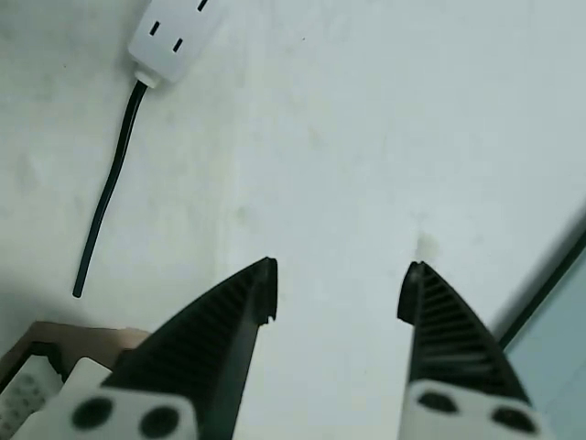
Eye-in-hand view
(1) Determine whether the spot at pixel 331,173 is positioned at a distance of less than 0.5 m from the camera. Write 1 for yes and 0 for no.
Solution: 1
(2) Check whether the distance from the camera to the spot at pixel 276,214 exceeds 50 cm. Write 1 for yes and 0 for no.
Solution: 0
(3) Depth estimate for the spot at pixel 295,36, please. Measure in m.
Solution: about 0.220 m
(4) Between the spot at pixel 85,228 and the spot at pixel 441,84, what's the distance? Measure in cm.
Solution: about 21.8 cm
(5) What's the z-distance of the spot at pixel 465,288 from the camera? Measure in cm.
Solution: about 27.4 cm
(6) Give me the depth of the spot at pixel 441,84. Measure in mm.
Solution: about 235 mm
